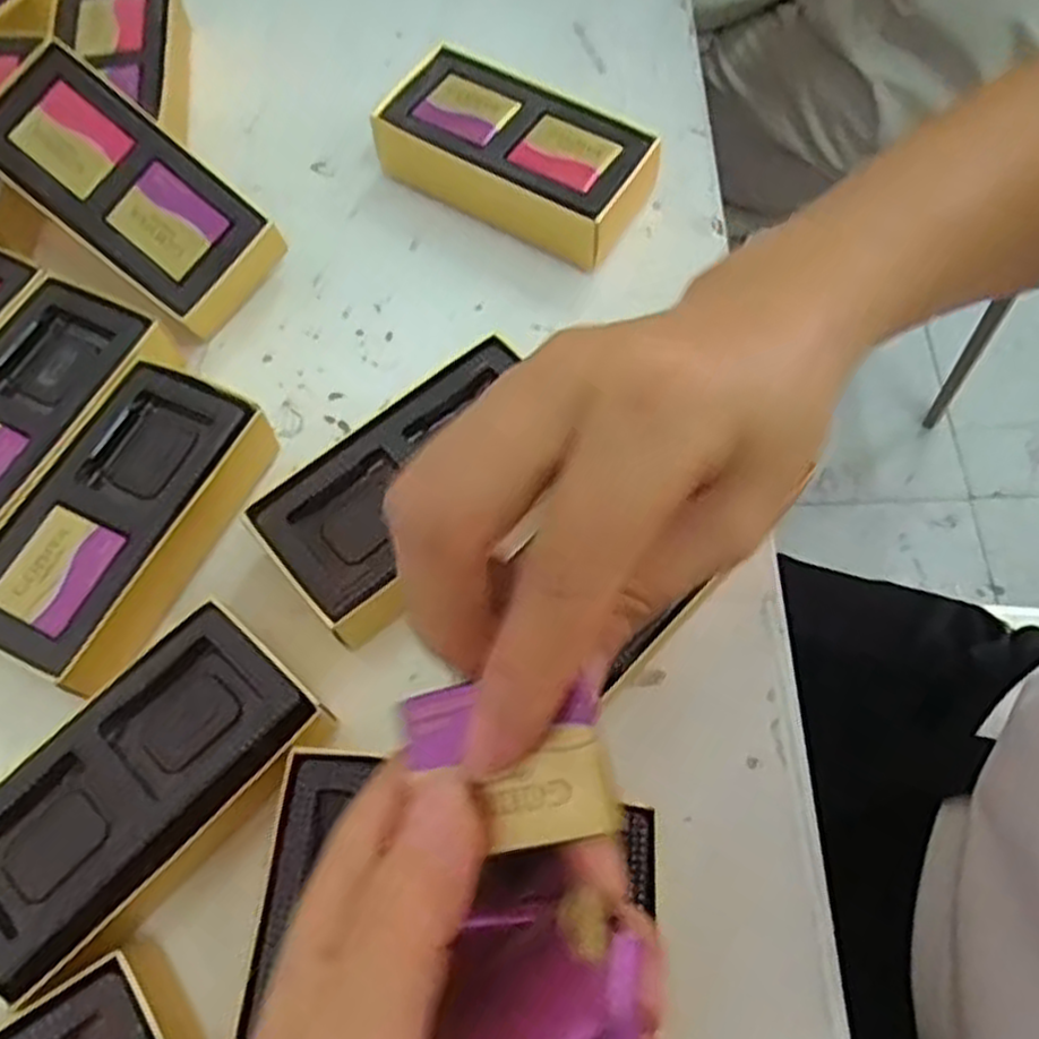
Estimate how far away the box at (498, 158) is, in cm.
37.4
